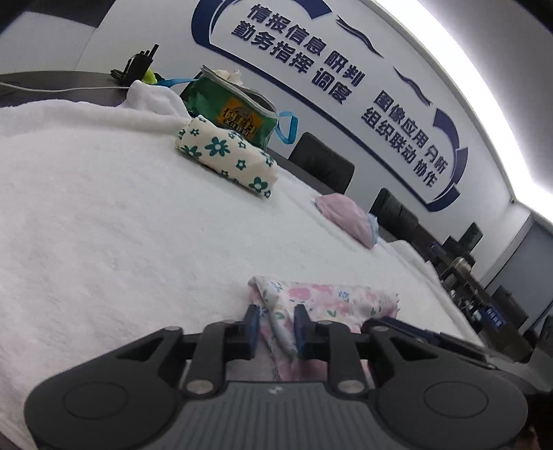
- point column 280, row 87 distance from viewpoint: 2.209 m.
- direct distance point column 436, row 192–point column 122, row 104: 3.582 m.
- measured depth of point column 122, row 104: 0.343 m.
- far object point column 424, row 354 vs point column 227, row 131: Point column 227, row 131.
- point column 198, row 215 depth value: 0.242 m.
